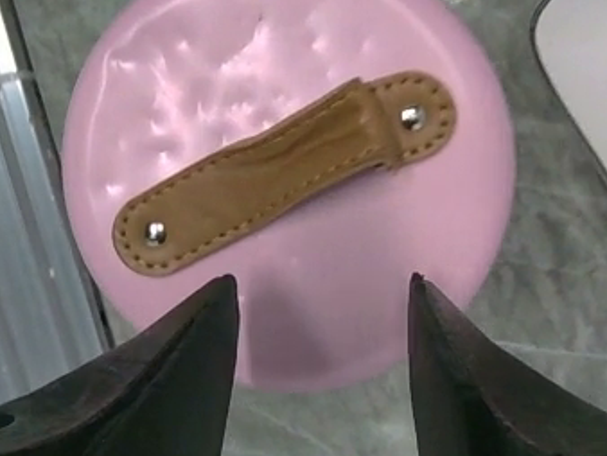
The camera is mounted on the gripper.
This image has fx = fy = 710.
What depth does the camera see the point at [175, 144] at?
=> 0.161 meters
What distance separates the point at [254, 250] from the camera?
=> 0.163 meters
As seen in the photo, which lies farther from the camera: the point at [79, 201] or the point at [552, 309]?
=> The point at [552, 309]
Between the point at [214, 420] and the point at [94, 401], which is further from where the shot was taken?
=> The point at [214, 420]
I'd like the distance from the camera to the point at [83, 194].
=> 0.166 meters
What's the spatial distance between the point at [79, 201] and the point at [254, 250]?
=> 0.042 meters
Please compute the straight-line distance between the point at [552, 309] and the point at [214, 420].
=> 0.243 meters
